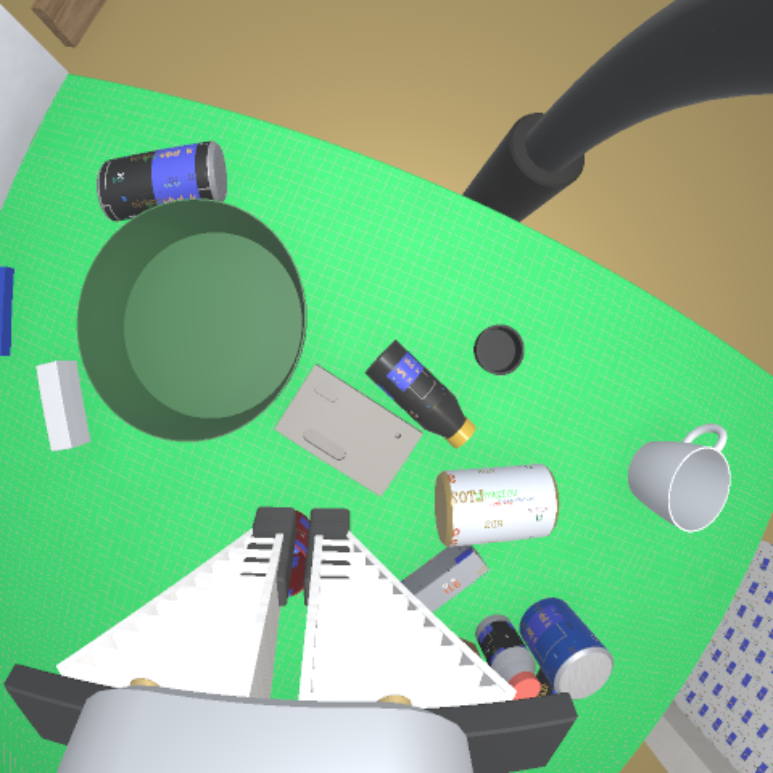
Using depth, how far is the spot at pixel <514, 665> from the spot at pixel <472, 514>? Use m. 0.166
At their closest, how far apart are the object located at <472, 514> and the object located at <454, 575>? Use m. 0.005
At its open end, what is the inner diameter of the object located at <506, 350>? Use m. 0.044
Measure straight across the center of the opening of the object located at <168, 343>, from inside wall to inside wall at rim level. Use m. 0.209
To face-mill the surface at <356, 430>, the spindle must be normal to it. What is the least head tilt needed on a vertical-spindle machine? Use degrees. 0
